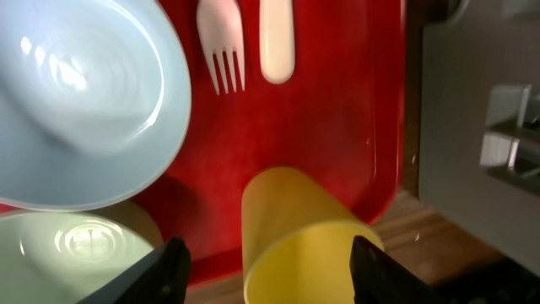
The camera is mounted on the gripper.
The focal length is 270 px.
Input: What left-right and up-down translation of the end effector aligns it with the red tray at [317, 123], leaving depth alone? In centimeters, please. A rough figure will do.
Output: Right by 3 centimetres, up by 0 centimetres
Input: How far must you still advance to be level with the red tray at [317, 123]? In centimeters, please. A rough figure will do.
Output: Approx. 12 centimetres
